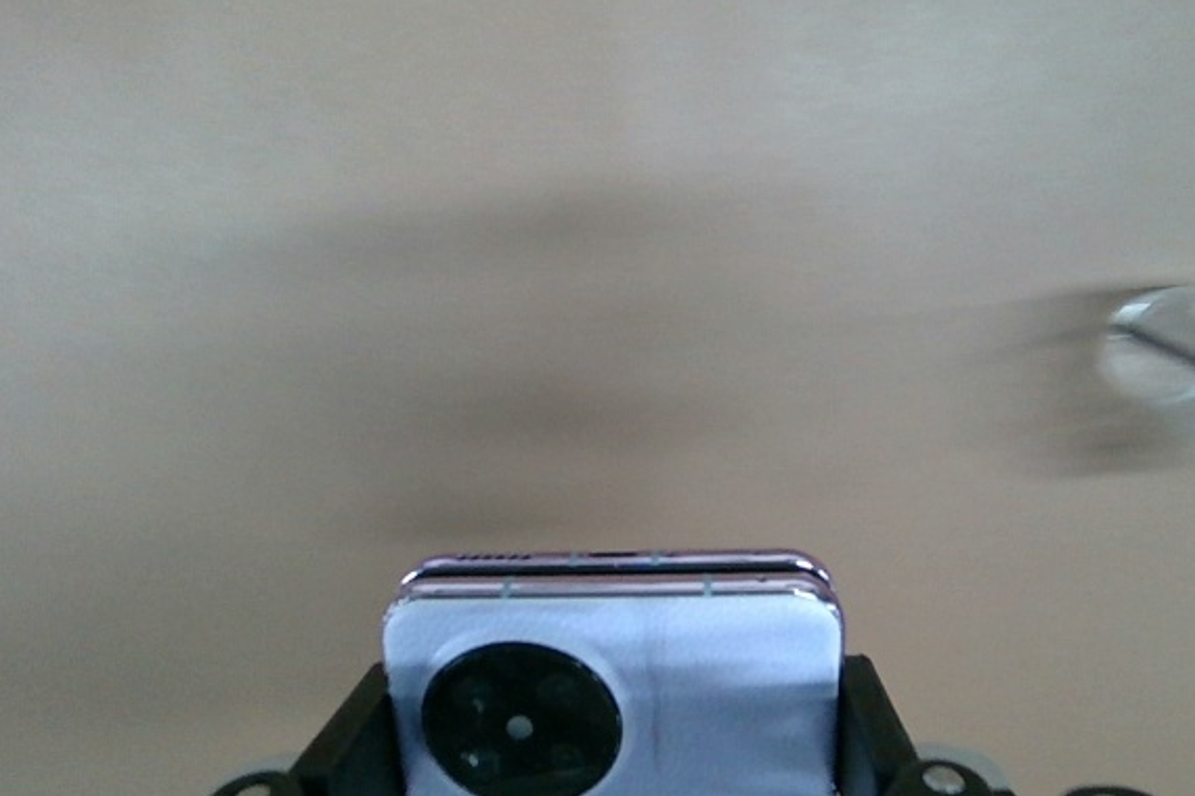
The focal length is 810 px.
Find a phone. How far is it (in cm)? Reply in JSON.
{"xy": [617, 717], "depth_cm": 12.7}
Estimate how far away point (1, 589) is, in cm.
49.6
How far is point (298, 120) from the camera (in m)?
0.408
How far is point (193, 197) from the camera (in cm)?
42.2
